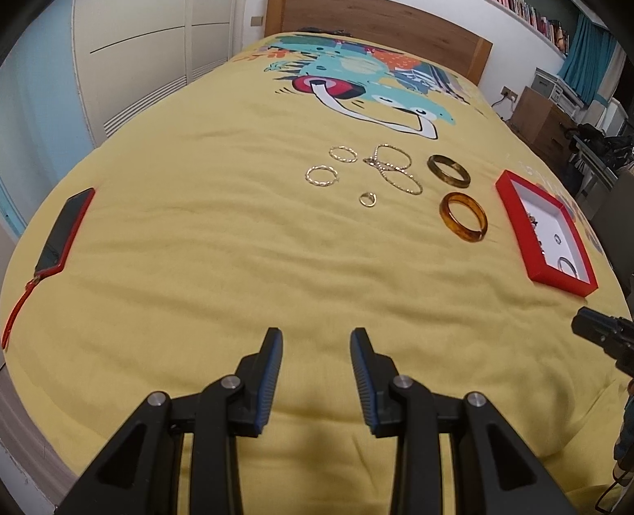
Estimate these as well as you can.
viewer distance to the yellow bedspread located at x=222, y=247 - 0.221 metres
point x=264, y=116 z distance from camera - 0.389 metres
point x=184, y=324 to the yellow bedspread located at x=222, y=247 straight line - 0.079 metres
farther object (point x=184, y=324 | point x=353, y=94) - point x=353, y=94
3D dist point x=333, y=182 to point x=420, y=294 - 0.161 metres
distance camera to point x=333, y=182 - 0.289 metres
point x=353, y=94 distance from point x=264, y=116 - 0.250 metres
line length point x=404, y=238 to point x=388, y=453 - 0.204 metres
